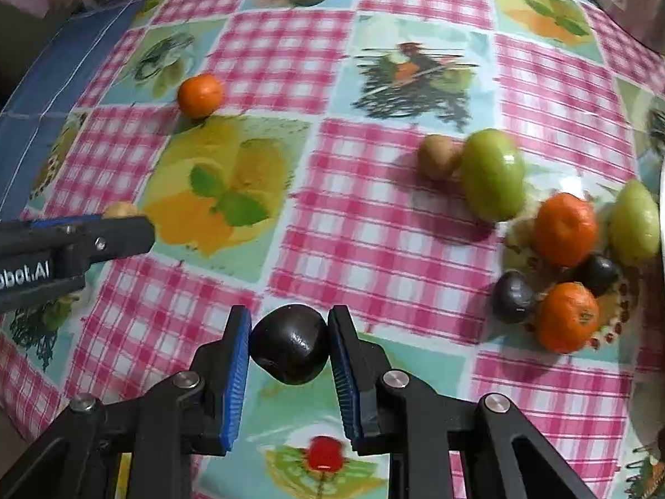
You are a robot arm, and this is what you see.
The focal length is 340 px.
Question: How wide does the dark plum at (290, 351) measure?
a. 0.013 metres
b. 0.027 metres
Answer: b. 0.027 metres

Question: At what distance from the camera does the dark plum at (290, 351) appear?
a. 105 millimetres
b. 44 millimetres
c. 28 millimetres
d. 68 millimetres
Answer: a. 105 millimetres

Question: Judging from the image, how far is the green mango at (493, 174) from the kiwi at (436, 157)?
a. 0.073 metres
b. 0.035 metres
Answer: b. 0.035 metres

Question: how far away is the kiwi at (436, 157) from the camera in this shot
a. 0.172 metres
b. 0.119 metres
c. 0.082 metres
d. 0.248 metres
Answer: a. 0.172 metres

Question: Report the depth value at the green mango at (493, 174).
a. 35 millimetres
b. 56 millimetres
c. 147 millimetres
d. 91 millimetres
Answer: c. 147 millimetres

